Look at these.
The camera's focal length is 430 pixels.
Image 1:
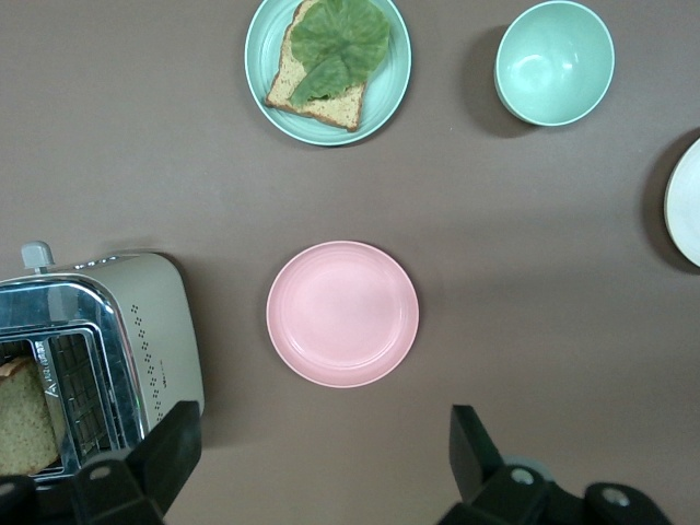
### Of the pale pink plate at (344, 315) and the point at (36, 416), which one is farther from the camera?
The pale pink plate at (344, 315)

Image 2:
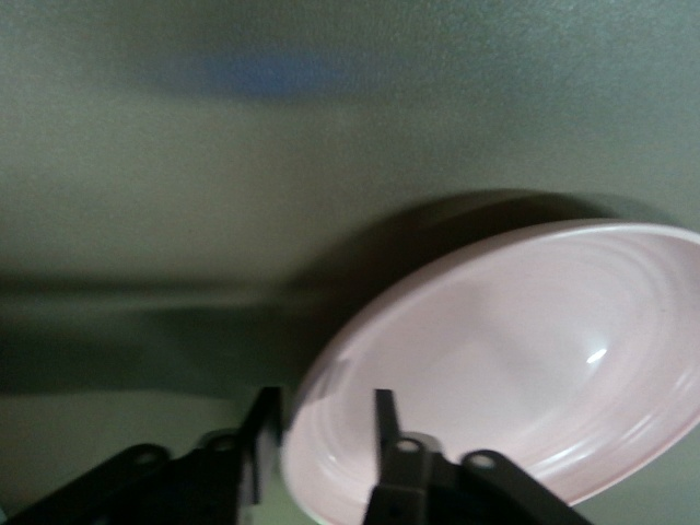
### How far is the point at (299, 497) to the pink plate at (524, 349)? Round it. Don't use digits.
Eleven centimetres

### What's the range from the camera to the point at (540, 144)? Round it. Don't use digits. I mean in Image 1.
Fifty-four centimetres

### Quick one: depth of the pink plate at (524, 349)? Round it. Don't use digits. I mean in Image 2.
Seventeen centimetres

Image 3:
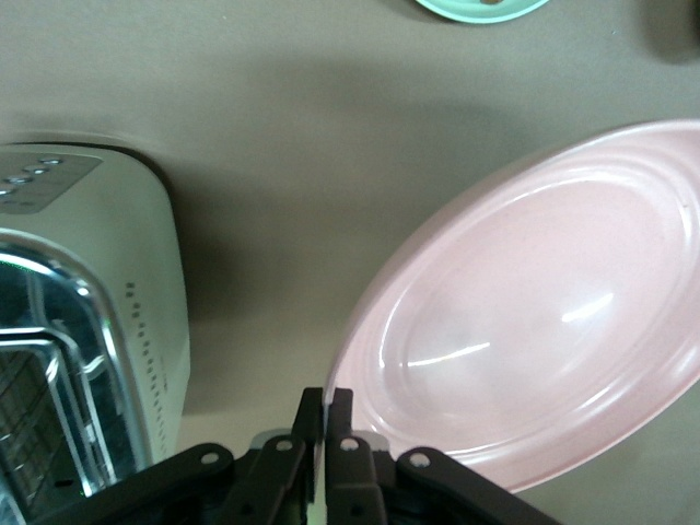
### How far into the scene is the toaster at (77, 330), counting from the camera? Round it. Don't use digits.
Twenty centimetres

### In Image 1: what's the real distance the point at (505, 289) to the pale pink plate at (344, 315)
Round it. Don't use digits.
Twenty-two centimetres

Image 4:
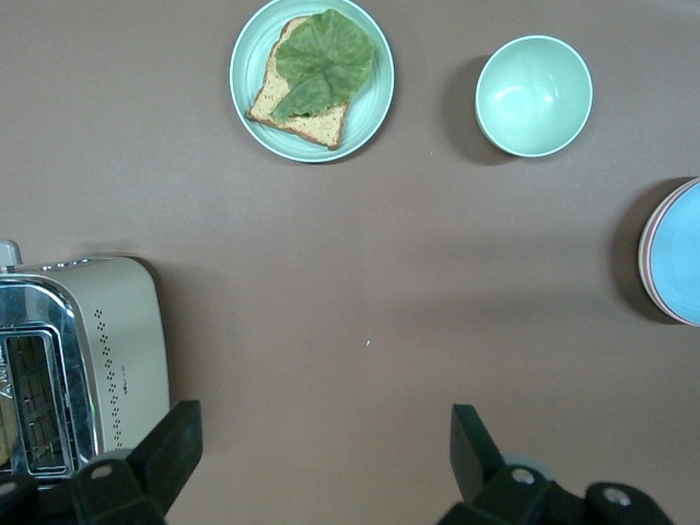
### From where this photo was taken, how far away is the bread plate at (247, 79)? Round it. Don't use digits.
Fifty-two centimetres

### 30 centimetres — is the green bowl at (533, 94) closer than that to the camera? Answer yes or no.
No

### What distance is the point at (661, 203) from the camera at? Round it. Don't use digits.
Fifty-two centimetres

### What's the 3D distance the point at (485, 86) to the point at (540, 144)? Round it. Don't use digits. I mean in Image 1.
Ten centimetres

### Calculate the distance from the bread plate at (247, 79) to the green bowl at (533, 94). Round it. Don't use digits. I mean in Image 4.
Thirty-five centimetres

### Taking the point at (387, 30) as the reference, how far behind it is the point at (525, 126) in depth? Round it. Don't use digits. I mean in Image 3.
Six centimetres

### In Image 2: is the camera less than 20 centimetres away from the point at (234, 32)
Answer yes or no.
Yes

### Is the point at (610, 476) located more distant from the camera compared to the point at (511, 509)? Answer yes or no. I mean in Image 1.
Yes

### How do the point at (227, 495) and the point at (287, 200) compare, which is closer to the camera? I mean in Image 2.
The point at (227, 495)

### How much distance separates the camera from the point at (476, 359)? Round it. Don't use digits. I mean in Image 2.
Seventeen centimetres

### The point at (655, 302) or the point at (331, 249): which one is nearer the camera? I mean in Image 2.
The point at (331, 249)

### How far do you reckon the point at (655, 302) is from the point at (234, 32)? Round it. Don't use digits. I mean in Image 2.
Eighteen centimetres

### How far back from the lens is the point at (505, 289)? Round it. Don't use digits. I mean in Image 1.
Fifty-seven centimetres

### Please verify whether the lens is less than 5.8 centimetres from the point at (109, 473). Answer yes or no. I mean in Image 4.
No

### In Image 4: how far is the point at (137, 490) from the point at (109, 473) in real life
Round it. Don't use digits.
One centimetre

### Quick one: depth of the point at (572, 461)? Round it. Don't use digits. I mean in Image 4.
Sixty centimetres

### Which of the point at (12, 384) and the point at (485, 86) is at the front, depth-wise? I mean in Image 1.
The point at (12, 384)

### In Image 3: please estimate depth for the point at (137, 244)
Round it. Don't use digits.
Twenty-five centimetres

